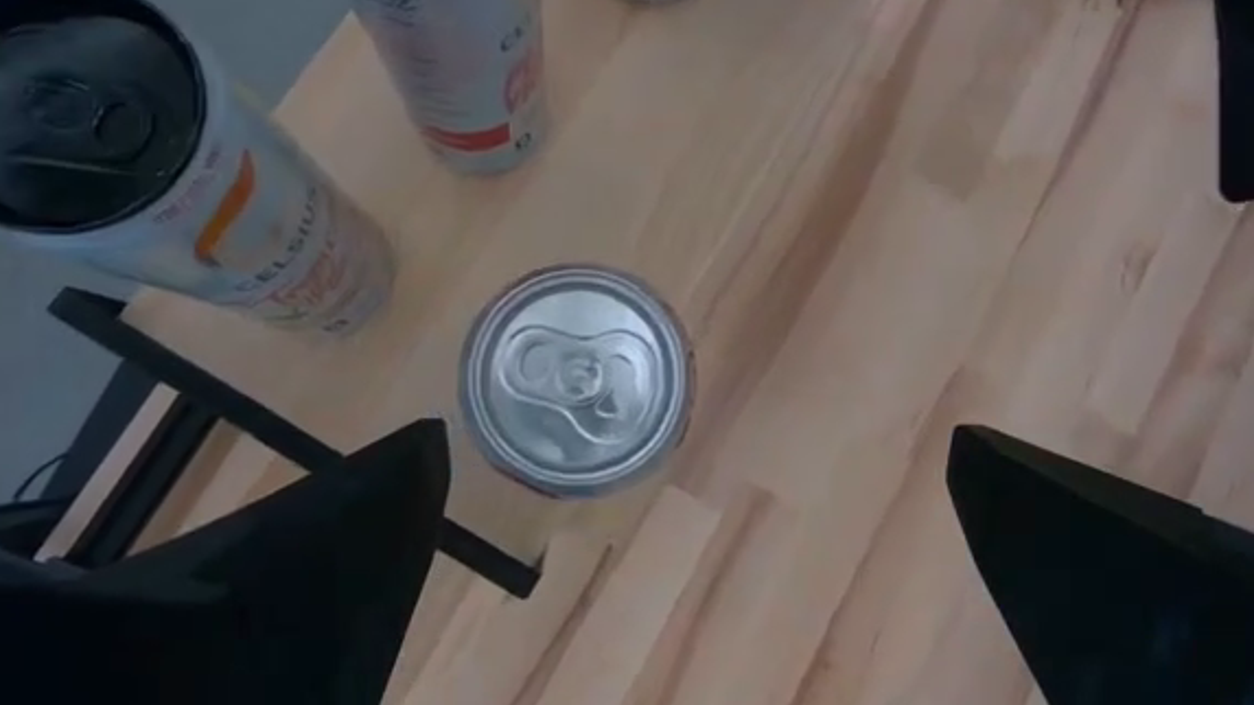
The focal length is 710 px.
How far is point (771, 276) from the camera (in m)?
0.47
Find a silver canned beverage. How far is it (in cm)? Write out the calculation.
Location: (578, 377)
Endpoints: (575, 266), (575, 495)
Span in the image = 495 - 266 = 229 px
True span ~ 5.8 cm
Depth = focal length * true span / span in the image = 710 * 5.8 / 229 = 18.0 cm
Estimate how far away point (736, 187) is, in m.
0.32
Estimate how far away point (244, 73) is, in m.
1.27
